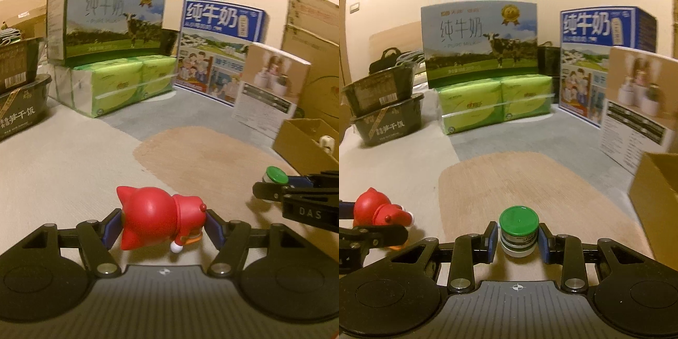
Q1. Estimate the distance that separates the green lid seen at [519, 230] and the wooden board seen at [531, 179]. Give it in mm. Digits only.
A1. 141

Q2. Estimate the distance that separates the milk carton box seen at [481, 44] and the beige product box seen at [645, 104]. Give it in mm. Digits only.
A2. 354

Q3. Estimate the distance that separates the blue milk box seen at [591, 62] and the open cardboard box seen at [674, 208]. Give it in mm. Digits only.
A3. 356

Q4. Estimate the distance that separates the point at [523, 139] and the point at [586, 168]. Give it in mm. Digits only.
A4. 132

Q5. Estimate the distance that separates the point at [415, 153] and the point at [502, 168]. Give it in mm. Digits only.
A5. 181

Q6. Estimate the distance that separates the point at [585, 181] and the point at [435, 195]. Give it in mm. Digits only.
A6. 199

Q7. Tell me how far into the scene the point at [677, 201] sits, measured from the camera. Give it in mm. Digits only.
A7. 115

